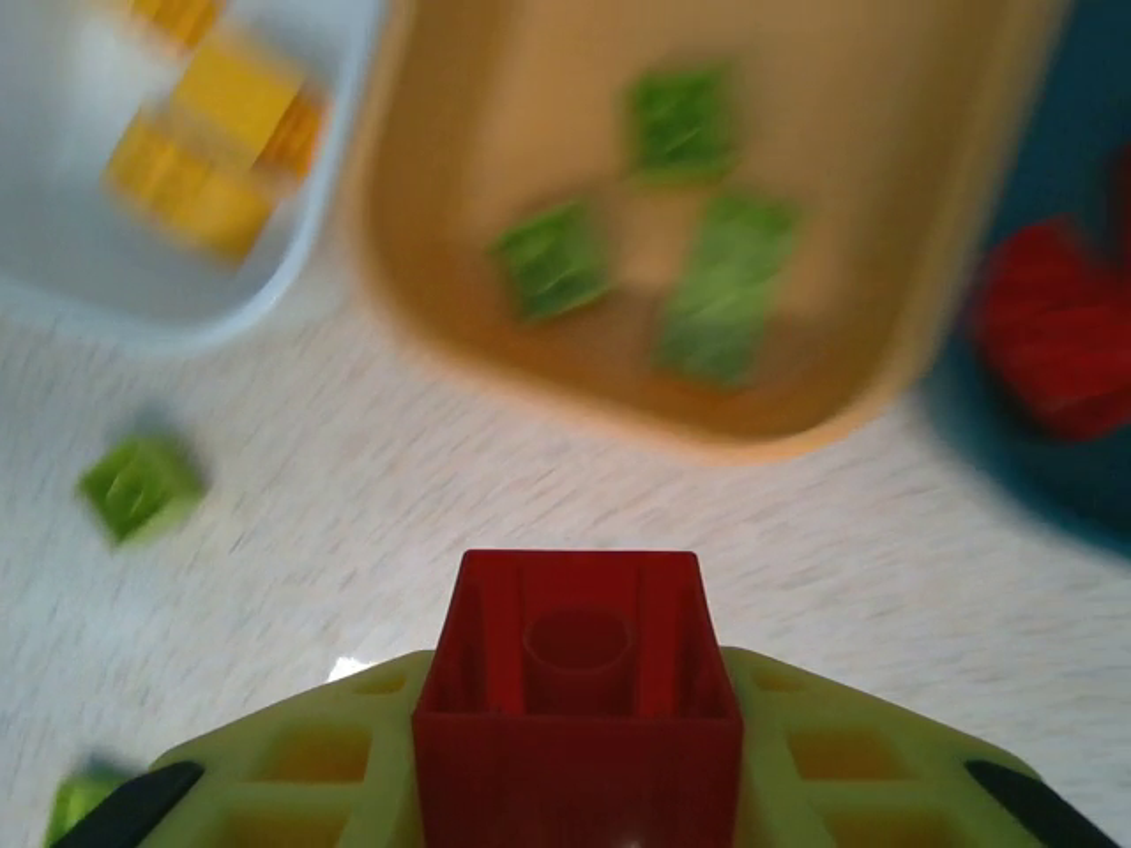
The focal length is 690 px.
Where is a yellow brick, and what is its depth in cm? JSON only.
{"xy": [237, 87], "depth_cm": 23.0}
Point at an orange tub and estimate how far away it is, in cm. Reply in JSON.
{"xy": [880, 106], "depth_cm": 23.0}
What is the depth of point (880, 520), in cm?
24.0
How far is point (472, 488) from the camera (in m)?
0.260
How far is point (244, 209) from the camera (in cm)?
25.4
